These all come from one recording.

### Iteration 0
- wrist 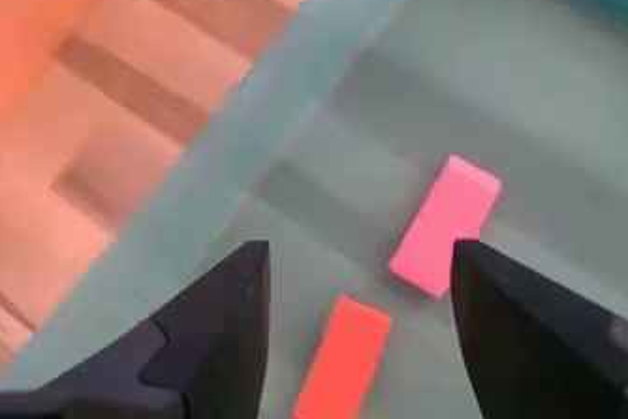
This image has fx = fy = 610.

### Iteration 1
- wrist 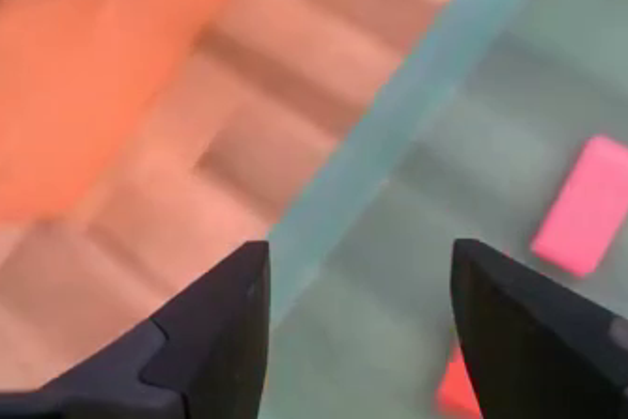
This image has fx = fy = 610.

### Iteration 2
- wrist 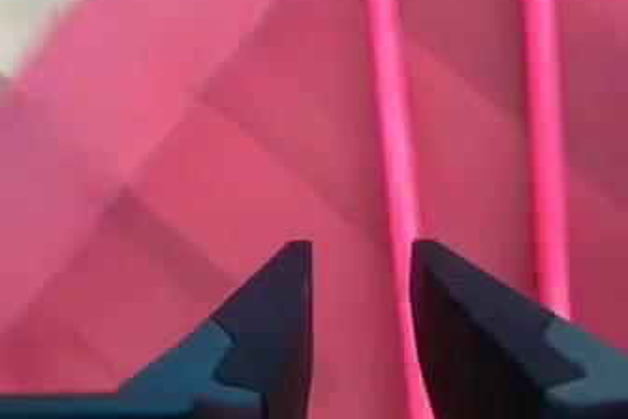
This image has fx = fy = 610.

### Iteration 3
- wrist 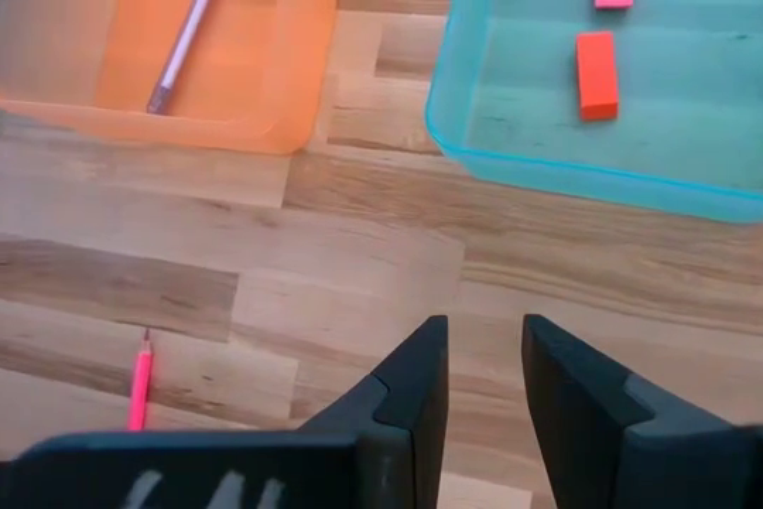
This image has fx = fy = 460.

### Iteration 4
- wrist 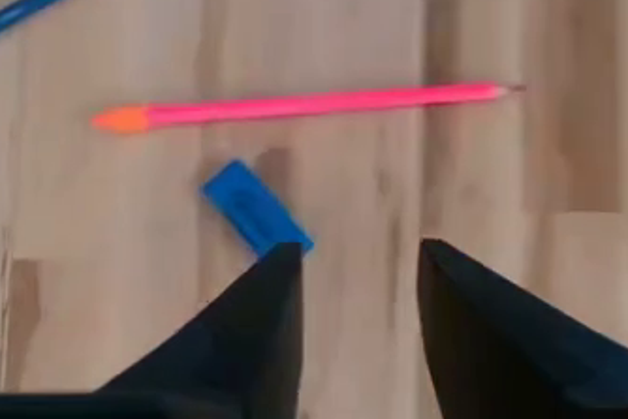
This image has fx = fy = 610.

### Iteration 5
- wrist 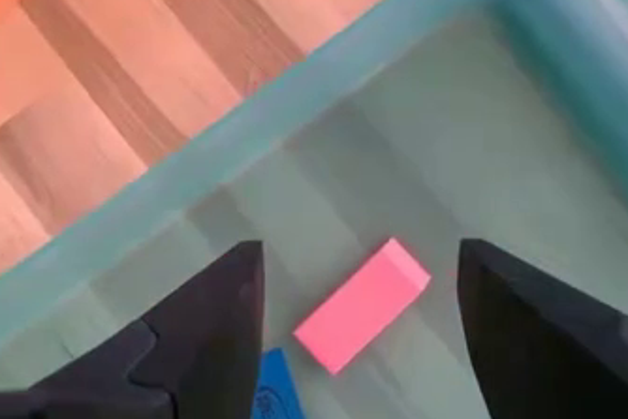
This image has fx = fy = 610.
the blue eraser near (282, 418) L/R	Left.
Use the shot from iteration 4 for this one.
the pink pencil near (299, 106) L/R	Left.
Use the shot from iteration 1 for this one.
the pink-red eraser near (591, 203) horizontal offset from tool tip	Right: 91 millimeters.
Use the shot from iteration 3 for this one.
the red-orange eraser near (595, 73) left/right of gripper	Right.
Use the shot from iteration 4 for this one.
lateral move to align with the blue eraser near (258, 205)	Left: 34 millimeters.
